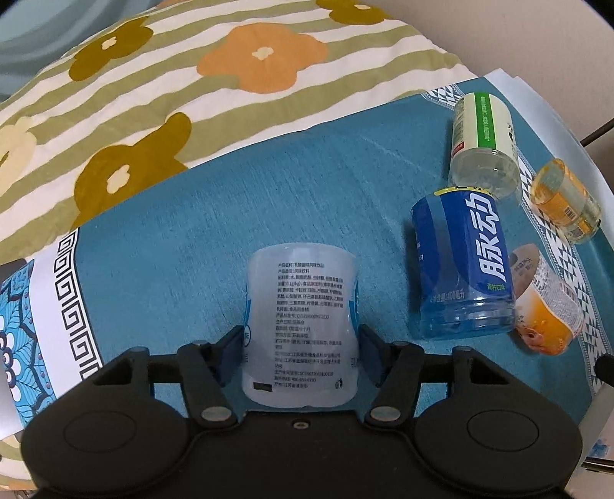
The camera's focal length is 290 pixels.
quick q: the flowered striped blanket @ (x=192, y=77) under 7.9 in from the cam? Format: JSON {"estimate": false}
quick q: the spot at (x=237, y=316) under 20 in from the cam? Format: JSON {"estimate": true}
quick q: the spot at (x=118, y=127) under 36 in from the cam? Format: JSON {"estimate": true}
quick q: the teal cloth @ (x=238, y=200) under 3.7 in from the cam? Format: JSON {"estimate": false}
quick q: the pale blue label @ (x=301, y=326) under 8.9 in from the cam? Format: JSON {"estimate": true}
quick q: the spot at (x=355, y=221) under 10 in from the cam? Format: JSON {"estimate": true}
